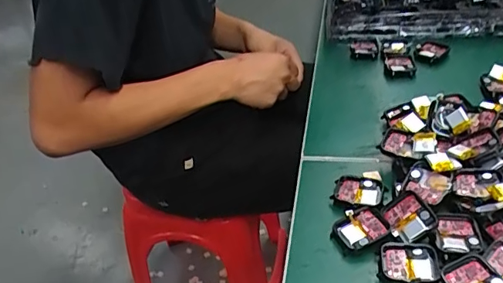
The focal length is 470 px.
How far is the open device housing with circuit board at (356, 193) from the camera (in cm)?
43.8
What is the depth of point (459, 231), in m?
0.384
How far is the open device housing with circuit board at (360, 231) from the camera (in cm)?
40.0
